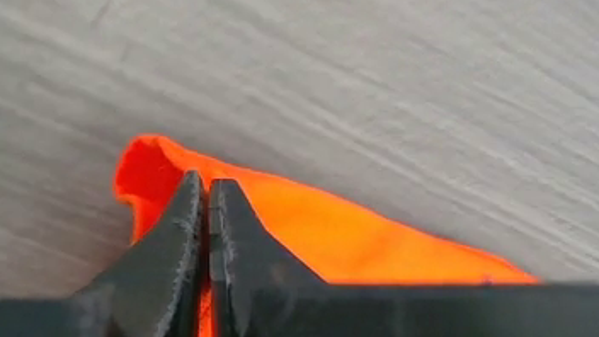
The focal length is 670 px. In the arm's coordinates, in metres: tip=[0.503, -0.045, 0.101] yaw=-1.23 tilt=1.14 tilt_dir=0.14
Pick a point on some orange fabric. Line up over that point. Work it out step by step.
Orange fabric: at (347, 244)
Spot straight below the gripper: (113, 217)
Offset right in the picture ~ 0.087 m
Offset up in the picture ~ -0.007 m
Picture right, in the arm's axes = (cos(yaw), sin(yaw)) = (cos(-1.23), sin(-1.23)) = (0.334, -0.942)
Picture up, in the arm's axes = (-sin(yaw), cos(yaw)) = (0.942, 0.334)
Move = offset right * picture right + offset up * picture up = 0.087 * (0.334, -0.942) + (-0.007) * (0.942, 0.334) = (0.022, -0.084) m
Goal = tip + move = (0.503, -0.045) + (0.022, -0.084) = (0.525, -0.129) m
Length of the move = sqrt(0.022**2 + (-0.084)**2) = 0.087 m
Lined up before the move (within 0.02 m)? 0.087 >= 0.02, so no
